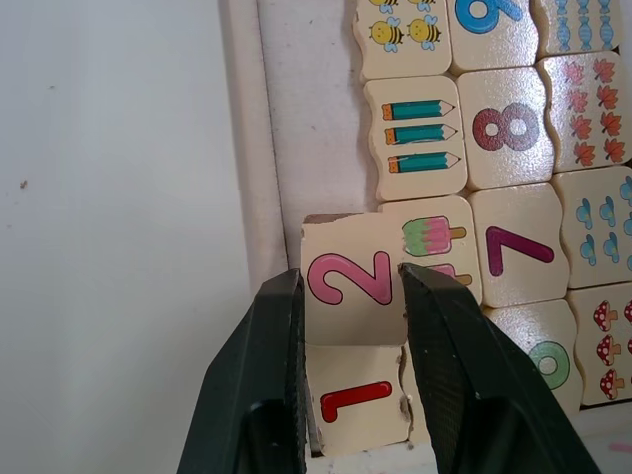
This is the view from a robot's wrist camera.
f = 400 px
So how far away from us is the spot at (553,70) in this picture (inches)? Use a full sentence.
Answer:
The z-distance from the camera to the spot at (553,70) is 4.7 inches.
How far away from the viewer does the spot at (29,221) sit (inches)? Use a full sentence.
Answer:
From where the picture was taken, the spot at (29,221) is about 4.3 inches away.
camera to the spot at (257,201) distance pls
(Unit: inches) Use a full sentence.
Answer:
Measured from the camera, the spot at (257,201) is 4.5 inches away.
